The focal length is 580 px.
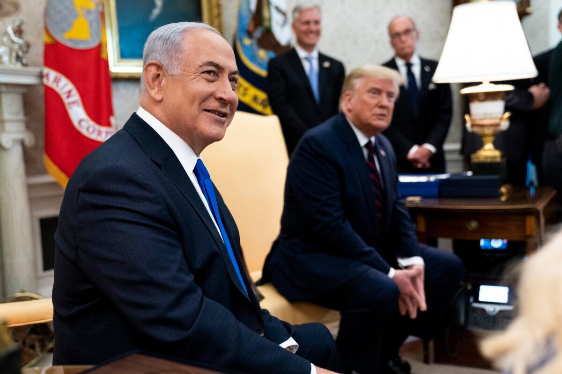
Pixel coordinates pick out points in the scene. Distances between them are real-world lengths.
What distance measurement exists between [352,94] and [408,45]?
1.53 m

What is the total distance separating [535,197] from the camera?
2.94m

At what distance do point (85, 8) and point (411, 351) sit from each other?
2569 mm

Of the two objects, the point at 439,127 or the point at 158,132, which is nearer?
the point at 158,132

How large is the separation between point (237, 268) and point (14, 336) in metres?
1.38

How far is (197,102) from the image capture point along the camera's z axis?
147 centimetres

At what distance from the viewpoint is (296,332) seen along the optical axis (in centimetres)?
169

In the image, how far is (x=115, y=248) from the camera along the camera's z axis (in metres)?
1.18

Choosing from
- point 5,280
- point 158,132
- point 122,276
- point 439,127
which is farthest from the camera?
point 439,127

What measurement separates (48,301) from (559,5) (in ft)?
16.3

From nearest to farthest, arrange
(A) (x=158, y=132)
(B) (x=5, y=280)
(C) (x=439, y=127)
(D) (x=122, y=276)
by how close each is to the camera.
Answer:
1. (D) (x=122, y=276)
2. (A) (x=158, y=132)
3. (B) (x=5, y=280)
4. (C) (x=439, y=127)

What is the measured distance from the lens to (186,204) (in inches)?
52.4

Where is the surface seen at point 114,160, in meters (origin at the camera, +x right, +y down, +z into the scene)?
(-0.36, -0.06, 1.27)

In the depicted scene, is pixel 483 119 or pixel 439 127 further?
pixel 439 127

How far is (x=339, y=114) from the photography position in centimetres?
272

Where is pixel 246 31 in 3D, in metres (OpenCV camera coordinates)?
(-0.24, -1.11, 4.14)

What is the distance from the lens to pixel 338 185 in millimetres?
2549

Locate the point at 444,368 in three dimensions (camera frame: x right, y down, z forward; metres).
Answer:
(0.82, 0.91, 2.92)

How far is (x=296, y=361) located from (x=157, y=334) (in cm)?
33

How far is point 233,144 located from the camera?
2.75 meters

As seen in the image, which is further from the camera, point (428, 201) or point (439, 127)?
point (439, 127)

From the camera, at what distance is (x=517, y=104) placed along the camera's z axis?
3871 mm

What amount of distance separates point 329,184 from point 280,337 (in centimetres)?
108
